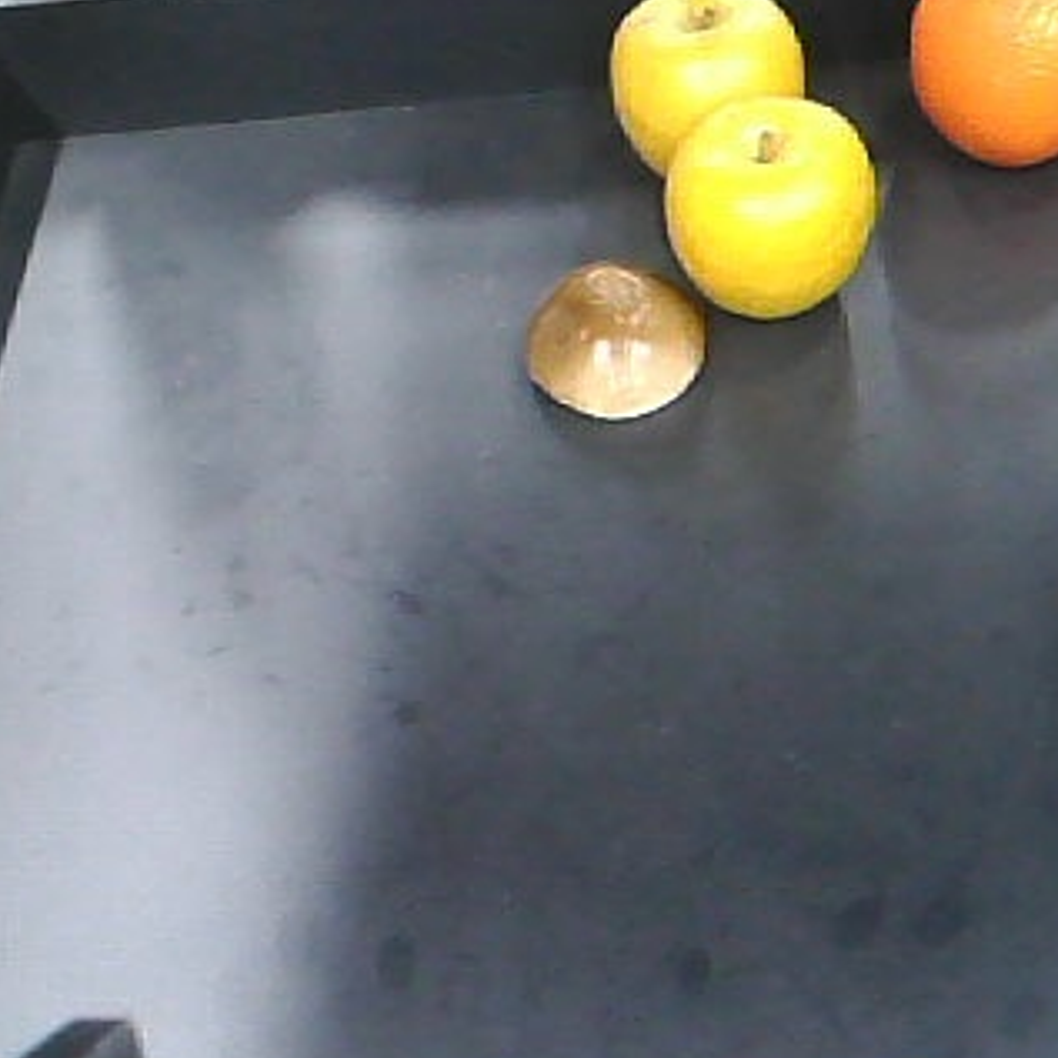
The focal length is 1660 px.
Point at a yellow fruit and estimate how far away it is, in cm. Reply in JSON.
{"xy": [769, 198], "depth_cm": 60.6}
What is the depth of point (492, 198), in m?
0.70
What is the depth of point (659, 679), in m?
0.56
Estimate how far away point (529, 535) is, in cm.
59.9
